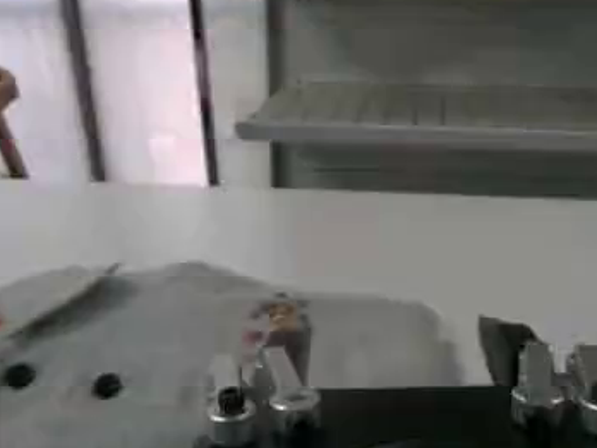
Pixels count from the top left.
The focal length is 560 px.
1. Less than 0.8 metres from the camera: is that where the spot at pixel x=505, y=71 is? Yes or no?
no
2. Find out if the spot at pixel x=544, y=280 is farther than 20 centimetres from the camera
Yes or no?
yes
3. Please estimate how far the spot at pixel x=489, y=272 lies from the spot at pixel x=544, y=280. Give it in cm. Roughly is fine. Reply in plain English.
The Euclidean distance from the spot at pixel x=489, y=272 to the spot at pixel x=544, y=280 measures 4 centimetres.
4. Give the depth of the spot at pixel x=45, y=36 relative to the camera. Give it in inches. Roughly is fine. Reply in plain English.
Seen from the camera, the spot at pixel x=45, y=36 lies at a depth of 73 inches.
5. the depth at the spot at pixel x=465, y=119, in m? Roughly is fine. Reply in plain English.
The spot at pixel x=465, y=119 is at a depth of 1.11 metres.
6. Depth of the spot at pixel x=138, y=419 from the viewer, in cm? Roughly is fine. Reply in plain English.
From where the picture was taken, the spot at pixel x=138, y=419 is about 29 centimetres away.
